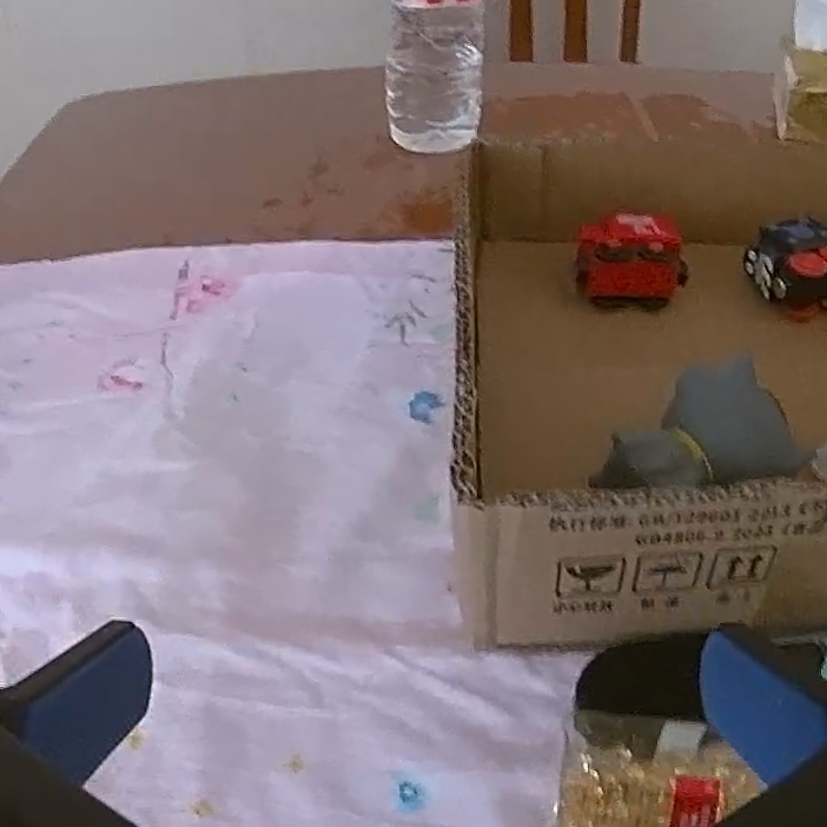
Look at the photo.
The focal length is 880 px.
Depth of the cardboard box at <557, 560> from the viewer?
It's 250mm away.
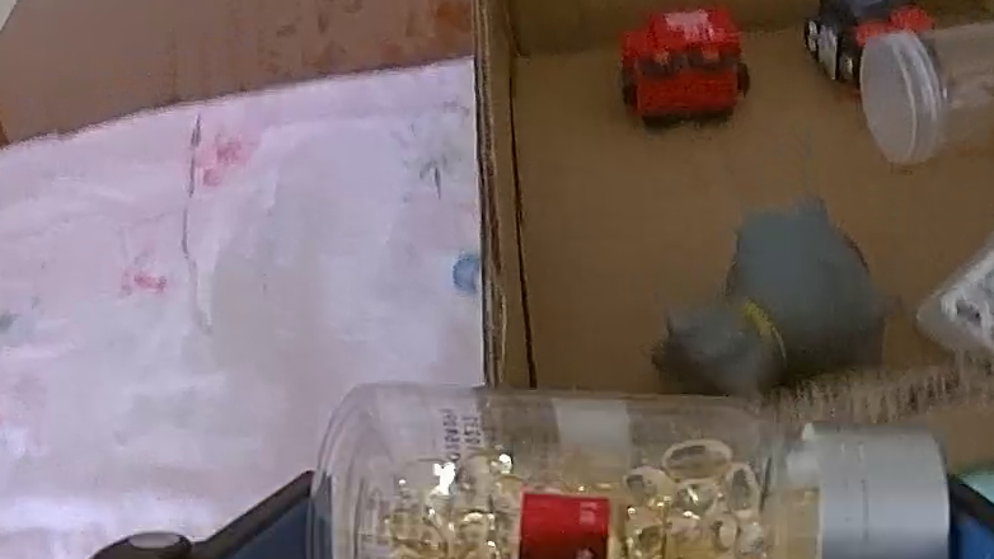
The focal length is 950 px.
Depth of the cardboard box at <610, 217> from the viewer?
It's 363mm away.
